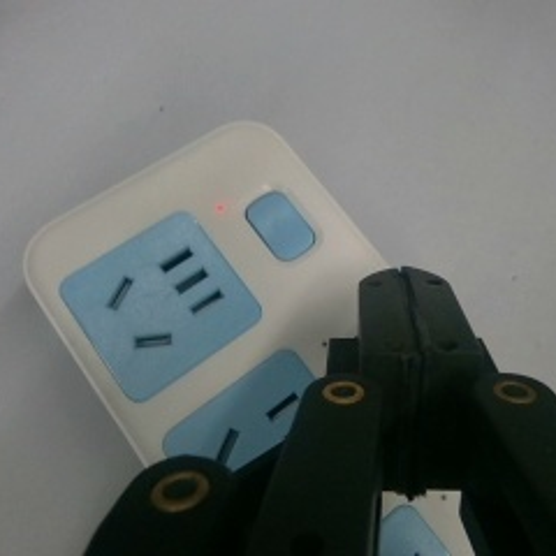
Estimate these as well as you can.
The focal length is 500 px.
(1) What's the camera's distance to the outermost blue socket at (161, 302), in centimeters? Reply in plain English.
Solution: In camera coordinates, the outermost blue socket at (161, 302) has a depth of 11.5 cm.
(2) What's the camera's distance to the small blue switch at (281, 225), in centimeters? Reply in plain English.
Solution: In camera coordinates, the small blue switch at (281, 225) has a depth of 12.5 cm.
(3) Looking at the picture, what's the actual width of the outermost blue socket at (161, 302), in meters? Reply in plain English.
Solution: Measured across, the outermost blue socket at (161, 302) comes to 0.034 m.
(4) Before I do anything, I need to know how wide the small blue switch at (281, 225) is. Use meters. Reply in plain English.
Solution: Side to side, the width of the small blue switch at (281, 225) is about 0.011 m.
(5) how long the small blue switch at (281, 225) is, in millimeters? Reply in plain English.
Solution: Measured along its longest side, the small blue switch at (281, 225) is about 18 mm.
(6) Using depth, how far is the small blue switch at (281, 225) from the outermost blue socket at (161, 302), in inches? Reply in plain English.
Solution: The 3D distance between the small blue switch at (281, 225) and the outermost blue socket at (161, 302) comes to 1.3 in.
